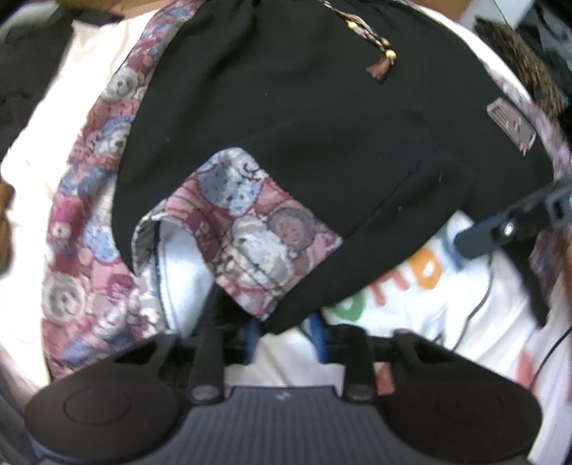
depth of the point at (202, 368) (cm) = 6.6
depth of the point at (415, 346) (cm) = 7.9
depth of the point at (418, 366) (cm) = 6.3
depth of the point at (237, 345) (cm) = 8.7
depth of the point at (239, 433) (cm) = 4.2
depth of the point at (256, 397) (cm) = 5.5
